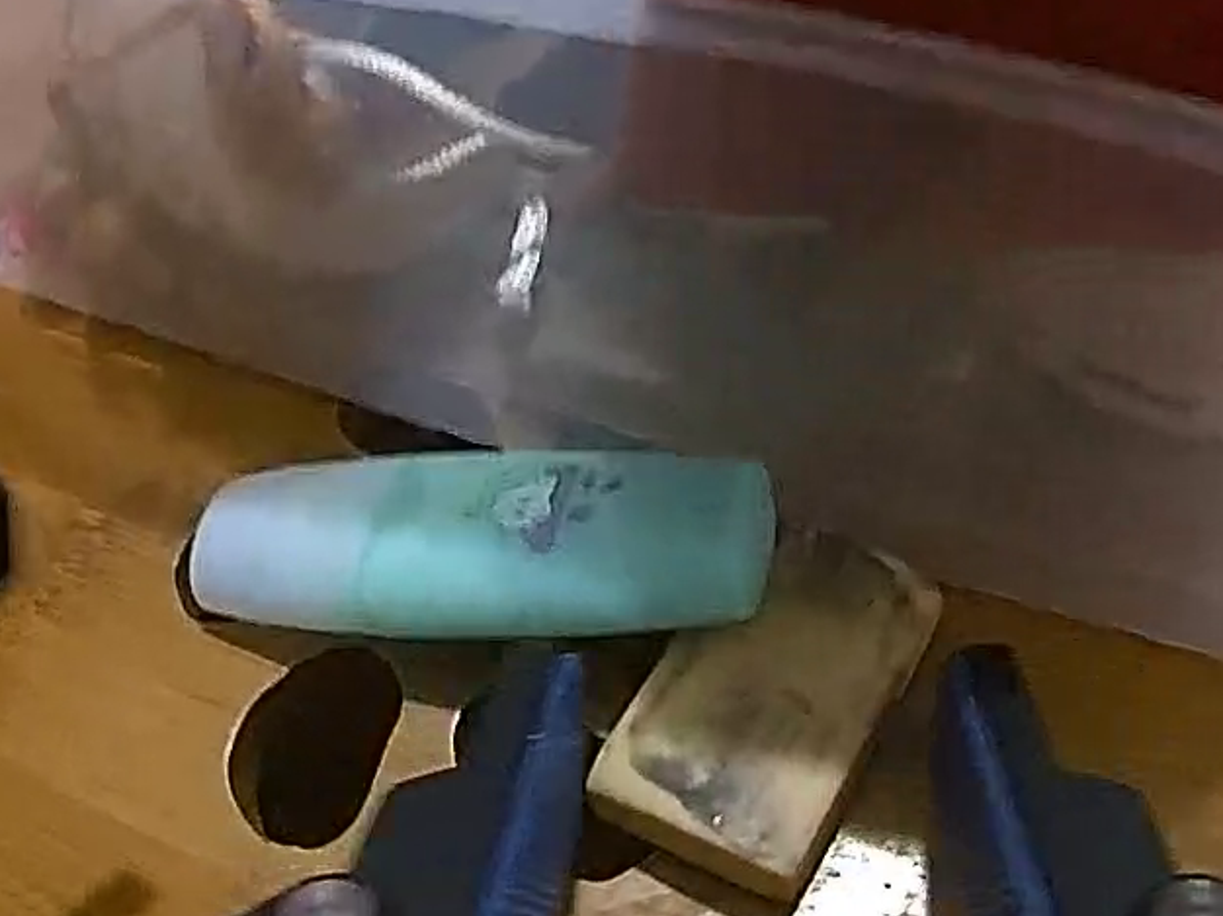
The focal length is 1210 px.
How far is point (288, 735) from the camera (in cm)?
13.1
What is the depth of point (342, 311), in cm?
14.4
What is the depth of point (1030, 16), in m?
0.082
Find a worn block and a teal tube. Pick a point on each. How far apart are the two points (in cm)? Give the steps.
Worn block: at (759, 741), depth ≈ 11.8 cm
Teal tube: at (489, 545), depth ≈ 12.5 cm
Difference in the image plane ≈ 3.4 cm
Depth difference = 12.5 − 11.8 = 0.7 cm
Total distance = √(difference in the image plane² + depth difference²) = √(3.4² + 0.7²) = 3.5 cm
